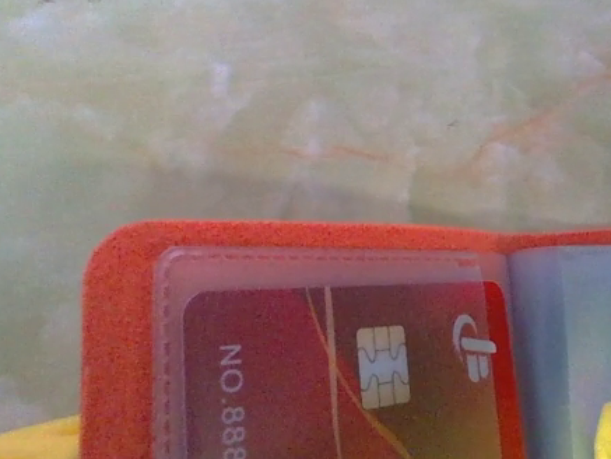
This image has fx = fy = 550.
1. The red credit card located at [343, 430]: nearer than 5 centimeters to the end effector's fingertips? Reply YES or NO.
YES
